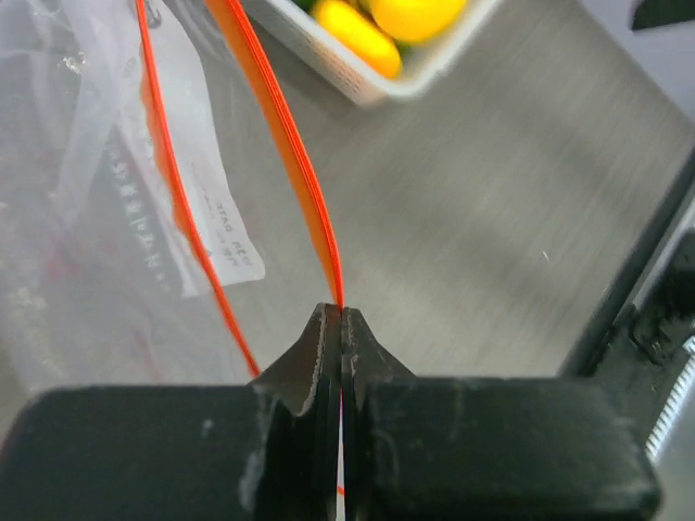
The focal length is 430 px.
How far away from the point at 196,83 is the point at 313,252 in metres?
0.214

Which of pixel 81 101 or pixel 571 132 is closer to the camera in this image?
pixel 81 101

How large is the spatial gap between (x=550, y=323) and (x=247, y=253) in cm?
36.4

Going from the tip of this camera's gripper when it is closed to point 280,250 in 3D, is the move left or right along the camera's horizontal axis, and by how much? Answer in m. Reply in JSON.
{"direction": "left", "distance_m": 0.066}

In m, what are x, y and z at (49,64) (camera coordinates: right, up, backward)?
(-0.282, 0.187, -0.397)

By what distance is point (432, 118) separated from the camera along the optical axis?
1.689 feet

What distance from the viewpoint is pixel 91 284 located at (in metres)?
0.388

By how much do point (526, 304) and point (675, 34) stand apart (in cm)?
46.3

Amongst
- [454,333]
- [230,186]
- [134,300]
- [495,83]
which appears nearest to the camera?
[134,300]

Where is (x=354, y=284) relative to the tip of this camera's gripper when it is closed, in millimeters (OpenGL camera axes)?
(10, -5, -304)

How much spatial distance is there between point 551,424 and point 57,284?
1.459 feet

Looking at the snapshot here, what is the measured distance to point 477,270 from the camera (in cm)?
49.6

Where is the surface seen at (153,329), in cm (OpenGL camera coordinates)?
(-18.2, -6.2, -39.5)

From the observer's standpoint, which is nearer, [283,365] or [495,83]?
[283,365]

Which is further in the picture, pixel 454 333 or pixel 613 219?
pixel 613 219

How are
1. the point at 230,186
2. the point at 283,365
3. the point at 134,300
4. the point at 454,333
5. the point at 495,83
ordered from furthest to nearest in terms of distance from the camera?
the point at 495,83, the point at 454,333, the point at 230,186, the point at 134,300, the point at 283,365

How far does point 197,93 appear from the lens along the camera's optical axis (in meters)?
0.438

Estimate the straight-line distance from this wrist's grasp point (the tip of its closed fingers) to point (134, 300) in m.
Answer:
0.315

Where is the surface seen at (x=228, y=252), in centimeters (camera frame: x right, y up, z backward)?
(-11.9, 1.0, -42.4)

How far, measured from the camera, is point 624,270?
21.90 inches

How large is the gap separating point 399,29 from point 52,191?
1.191 ft

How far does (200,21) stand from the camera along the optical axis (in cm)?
45.4

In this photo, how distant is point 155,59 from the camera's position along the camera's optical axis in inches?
16.80

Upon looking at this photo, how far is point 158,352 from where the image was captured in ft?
1.289

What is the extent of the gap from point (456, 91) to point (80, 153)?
42.5 centimetres

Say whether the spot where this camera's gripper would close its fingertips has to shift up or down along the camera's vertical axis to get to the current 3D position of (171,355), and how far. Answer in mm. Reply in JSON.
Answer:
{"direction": "down", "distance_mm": 68}

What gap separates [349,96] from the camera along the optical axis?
469mm
